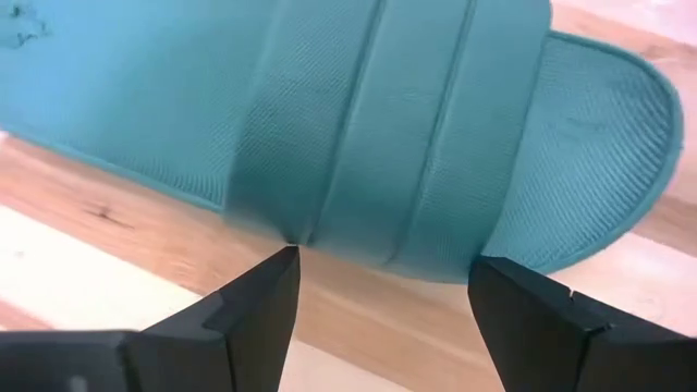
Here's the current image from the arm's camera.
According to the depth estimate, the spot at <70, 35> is 0.159 m from the camera.
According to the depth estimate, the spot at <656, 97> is 0.127 m from the camera.
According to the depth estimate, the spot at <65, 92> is 0.154 m from the camera.
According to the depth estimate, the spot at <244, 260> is 0.145 m from the camera.
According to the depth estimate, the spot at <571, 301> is 0.069 m from the camera.
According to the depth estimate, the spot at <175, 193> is 0.145 m from the camera.
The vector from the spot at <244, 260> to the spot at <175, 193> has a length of 0.040 m.
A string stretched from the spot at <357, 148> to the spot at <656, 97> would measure 0.116 m.
